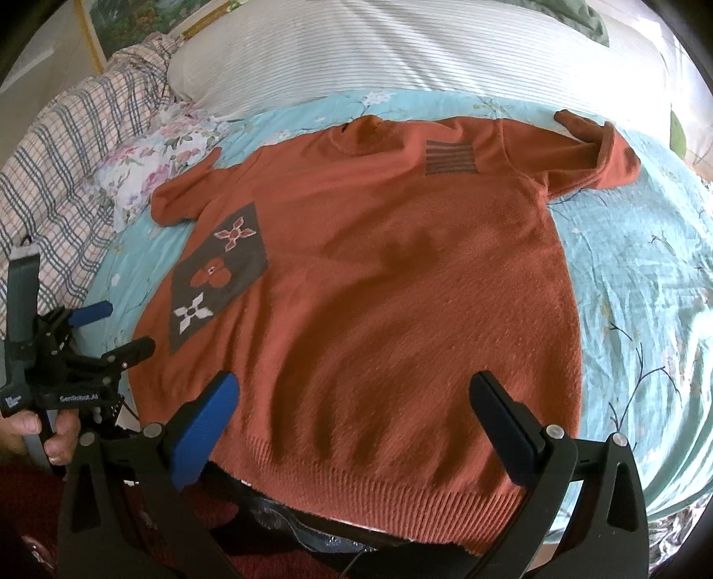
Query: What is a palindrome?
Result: A palindrome is a word or phrase that reads the same forwards and backwards.
Query: Compare the depth of the floral cloth near (152, 169) and the spot at pixel (554, 288). Which is farther?
Result: floral cloth near (152, 169)
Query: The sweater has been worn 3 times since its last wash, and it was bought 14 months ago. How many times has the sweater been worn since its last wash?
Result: 3 times
Query: For this image, determine the depth of the rust-orange sweater near (401, 285). Answer in inches. Just the number.
Result: 8.8
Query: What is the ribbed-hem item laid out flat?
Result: A rust-orange sweater
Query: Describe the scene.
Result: A rust-orange sweater with a dark patch of flower shapes is spread out on a bed with a light blue floral cover. Pale ribbed, plaid and floral fabrics lie around the far side of the bed. Black gripper jaws are in the foreground, and a hand holds a black device at the left.
Query: What's the camera depth reading for the spot at pixel (454, 332)? Answer in inches. Just the number.
Result: 7.2
